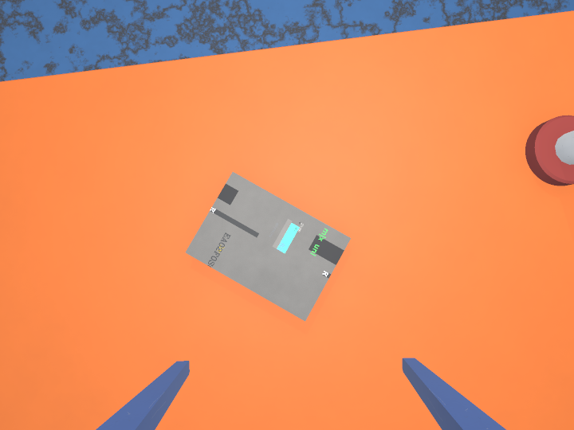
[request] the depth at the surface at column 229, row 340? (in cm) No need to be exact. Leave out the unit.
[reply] 43
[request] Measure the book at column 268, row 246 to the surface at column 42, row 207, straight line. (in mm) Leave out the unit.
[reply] 300
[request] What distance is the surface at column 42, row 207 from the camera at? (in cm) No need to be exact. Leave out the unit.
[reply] 44
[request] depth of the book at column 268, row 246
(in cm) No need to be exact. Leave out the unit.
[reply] 42
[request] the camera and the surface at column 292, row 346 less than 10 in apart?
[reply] no
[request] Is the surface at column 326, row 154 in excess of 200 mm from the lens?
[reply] yes
